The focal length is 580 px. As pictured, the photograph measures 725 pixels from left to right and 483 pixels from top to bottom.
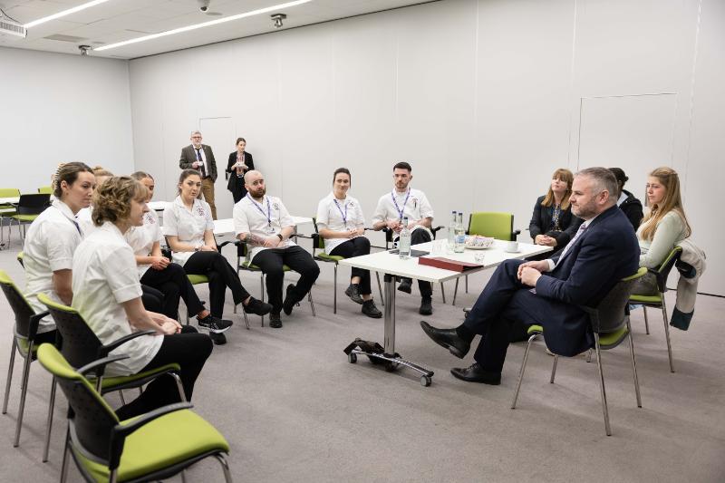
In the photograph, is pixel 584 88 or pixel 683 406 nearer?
pixel 683 406

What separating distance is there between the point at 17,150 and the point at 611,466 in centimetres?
1221

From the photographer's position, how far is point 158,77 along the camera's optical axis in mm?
12164

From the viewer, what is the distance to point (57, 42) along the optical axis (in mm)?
10594

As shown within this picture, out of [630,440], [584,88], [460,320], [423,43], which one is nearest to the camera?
[630,440]

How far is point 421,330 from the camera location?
184 inches

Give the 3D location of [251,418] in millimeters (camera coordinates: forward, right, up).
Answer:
(3180, -607, -966)

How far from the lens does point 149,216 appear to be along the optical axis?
14.6ft

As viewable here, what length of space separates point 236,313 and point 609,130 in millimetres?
4434

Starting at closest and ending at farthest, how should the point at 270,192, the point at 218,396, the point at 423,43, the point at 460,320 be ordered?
the point at 218,396
the point at 460,320
the point at 423,43
the point at 270,192

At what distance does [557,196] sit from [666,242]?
1257mm

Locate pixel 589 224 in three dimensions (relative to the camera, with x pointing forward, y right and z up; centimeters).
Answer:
(311, 121, 9)

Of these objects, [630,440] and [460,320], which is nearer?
[630,440]

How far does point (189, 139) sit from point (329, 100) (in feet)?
13.0

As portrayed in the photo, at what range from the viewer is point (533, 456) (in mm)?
2773

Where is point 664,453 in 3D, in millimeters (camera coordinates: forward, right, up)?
(2805, 1457, -1022)

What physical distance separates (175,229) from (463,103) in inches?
171

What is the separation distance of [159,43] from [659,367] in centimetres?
1003

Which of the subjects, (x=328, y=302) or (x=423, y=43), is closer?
(x=328, y=302)

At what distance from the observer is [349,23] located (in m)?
8.62

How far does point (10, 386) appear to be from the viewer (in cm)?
343

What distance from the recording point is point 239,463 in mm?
2717

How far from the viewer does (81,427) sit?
177 cm
